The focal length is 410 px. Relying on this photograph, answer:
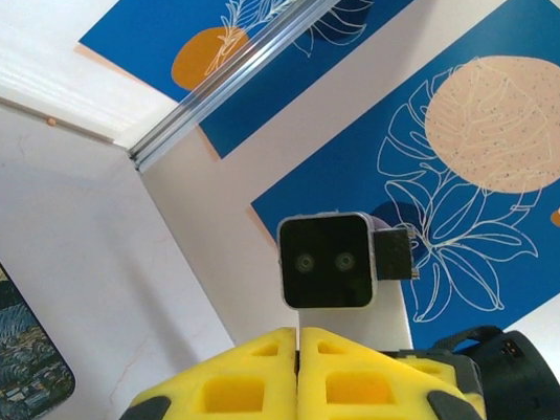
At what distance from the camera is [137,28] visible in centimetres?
62.9

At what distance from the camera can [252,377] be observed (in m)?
0.072

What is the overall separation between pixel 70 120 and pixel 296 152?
15.63 inches

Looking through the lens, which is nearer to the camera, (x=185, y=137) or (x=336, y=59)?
(x=336, y=59)

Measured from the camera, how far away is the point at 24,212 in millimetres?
482

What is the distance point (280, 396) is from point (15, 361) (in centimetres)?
27.4

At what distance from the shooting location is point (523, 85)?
0.651 metres

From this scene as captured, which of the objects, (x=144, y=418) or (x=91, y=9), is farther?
(x=91, y=9)

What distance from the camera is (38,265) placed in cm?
44.8

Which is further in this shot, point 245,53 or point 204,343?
point 245,53

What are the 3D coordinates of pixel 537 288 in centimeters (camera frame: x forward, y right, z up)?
(61.3, 39.1, -11.9)

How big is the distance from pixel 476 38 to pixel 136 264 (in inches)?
26.21

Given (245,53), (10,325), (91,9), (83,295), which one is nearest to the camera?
(10,325)

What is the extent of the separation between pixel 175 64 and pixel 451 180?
522 mm

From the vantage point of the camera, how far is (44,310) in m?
0.419

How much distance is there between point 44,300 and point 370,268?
381mm

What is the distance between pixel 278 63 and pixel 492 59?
1.268ft

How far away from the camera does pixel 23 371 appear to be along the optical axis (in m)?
0.270

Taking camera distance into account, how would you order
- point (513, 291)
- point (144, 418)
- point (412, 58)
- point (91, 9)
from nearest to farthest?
point (144, 418), point (91, 9), point (513, 291), point (412, 58)

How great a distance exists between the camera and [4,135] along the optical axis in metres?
0.539

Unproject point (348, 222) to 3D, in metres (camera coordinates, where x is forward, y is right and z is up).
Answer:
(0.180, 0.030, -0.005)

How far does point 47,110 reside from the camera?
0.658 m

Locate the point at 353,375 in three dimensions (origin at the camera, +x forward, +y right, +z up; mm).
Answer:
(72, 13, -29)
